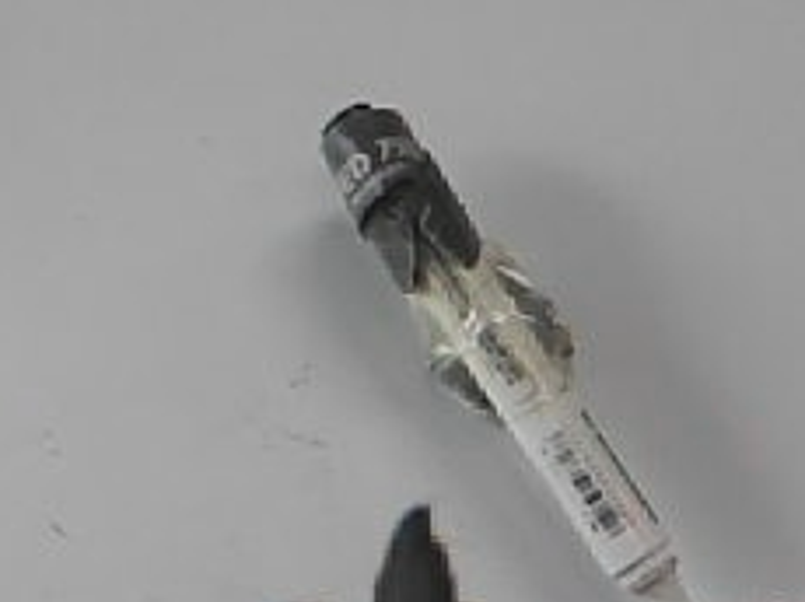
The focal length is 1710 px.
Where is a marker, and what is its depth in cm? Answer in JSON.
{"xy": [502, 348], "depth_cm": 35.1}
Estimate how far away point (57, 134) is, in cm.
40.0
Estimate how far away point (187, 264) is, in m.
0.388
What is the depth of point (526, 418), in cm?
34.9
